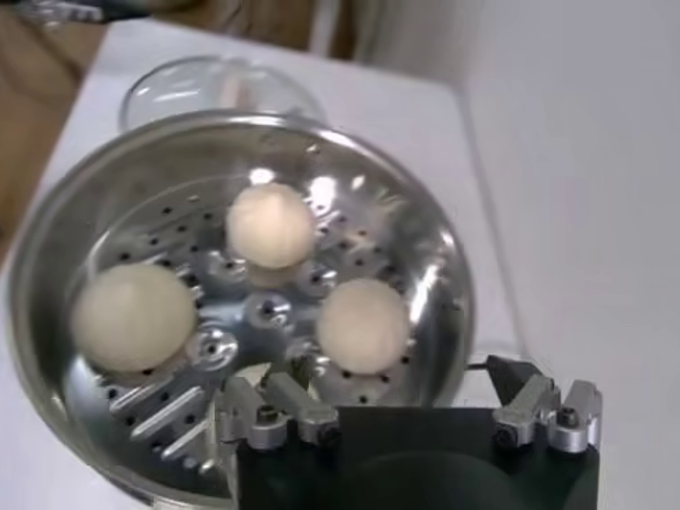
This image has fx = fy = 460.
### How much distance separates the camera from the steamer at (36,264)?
29.2 cm, roughly.

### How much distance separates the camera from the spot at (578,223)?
51.9 cm, roughly.

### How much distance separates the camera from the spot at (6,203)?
144.4 cm, roughly.

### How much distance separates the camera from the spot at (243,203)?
38.2 cm, roughly.

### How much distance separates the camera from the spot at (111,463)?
23.3 cm, roughly.

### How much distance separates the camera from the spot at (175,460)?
30.1 cm, roughly.

